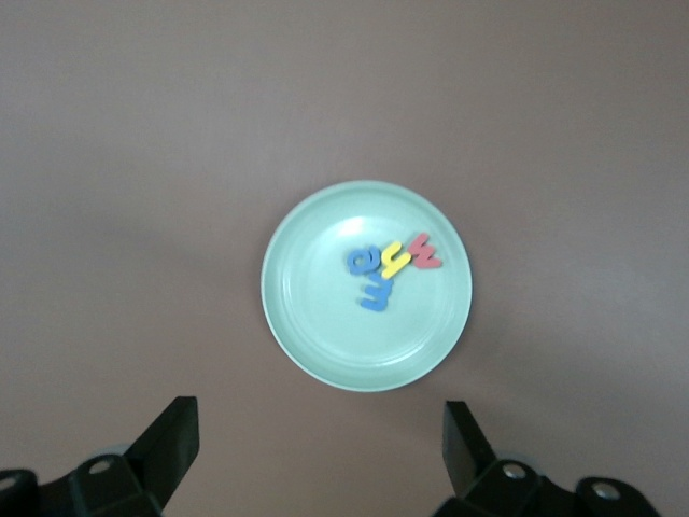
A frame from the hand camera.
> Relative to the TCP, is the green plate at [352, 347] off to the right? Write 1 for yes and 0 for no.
1
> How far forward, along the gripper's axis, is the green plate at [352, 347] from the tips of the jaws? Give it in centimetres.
25 cm.
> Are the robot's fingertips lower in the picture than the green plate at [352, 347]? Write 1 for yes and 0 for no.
1.
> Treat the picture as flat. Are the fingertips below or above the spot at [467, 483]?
Above.
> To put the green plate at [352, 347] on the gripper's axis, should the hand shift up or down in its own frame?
Down.
